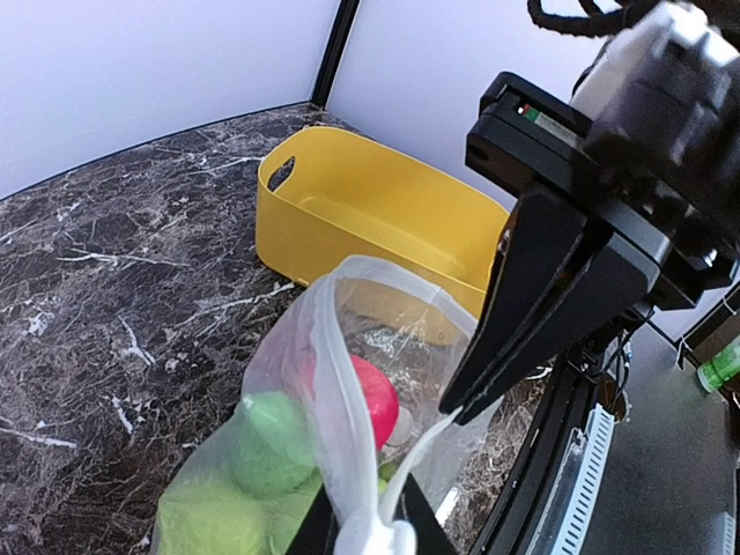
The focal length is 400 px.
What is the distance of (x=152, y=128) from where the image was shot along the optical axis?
0.590m

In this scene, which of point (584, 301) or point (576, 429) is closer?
point (584, 301)

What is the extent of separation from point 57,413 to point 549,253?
0.386m

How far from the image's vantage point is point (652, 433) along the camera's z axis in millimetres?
469

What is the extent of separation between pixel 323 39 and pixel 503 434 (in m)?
0.856

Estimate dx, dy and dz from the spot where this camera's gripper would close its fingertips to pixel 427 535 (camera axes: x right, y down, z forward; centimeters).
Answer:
(1.0, -0.6, -2.9)

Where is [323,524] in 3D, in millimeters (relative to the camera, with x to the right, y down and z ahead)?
(-7, 48, 68)

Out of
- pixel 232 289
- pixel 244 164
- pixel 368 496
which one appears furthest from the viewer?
pixel 244 164

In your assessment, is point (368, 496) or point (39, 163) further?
point (39, 163)

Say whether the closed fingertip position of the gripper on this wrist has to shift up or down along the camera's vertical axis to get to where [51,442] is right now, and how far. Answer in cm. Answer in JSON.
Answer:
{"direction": "down", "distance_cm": 8.7}

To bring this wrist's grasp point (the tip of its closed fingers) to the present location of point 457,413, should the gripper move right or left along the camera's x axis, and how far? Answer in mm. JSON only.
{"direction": "right", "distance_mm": 30}

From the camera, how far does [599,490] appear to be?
1.239 ft

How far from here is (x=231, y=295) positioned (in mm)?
425

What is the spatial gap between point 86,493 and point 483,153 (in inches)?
14.15

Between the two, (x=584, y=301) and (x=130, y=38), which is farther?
(x=130, y=38)

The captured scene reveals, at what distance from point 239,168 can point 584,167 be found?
1.872 ft

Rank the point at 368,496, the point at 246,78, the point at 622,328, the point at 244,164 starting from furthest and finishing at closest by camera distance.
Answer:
the point at 246,78 → the point at 244,164 → the point at 622,328 → the point at 368,496

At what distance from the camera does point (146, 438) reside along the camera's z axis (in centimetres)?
29.0

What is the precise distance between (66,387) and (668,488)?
2.500 ft

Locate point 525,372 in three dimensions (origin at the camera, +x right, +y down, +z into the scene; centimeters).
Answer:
(5.1, 2.9, 11.3)

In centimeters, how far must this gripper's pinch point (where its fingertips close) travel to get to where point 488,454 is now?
34.6

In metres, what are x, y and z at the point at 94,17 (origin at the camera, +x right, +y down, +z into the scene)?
(-0.366, -0.360, 0.377)

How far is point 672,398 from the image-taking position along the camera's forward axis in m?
0.539

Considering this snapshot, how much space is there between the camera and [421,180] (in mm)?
539

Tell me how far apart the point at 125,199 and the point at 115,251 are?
0.331 ft

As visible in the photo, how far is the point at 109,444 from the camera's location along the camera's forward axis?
273mm

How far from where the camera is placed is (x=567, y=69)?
1.924 feet
